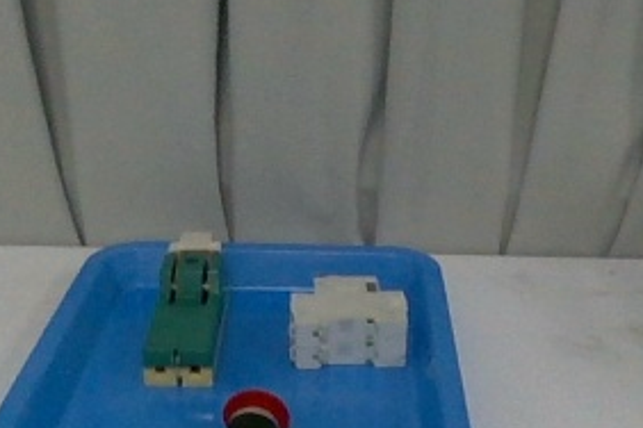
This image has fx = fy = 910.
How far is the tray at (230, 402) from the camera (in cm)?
52.5
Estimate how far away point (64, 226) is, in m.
0.723
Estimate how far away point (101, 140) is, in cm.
69.2
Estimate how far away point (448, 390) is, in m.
0.543
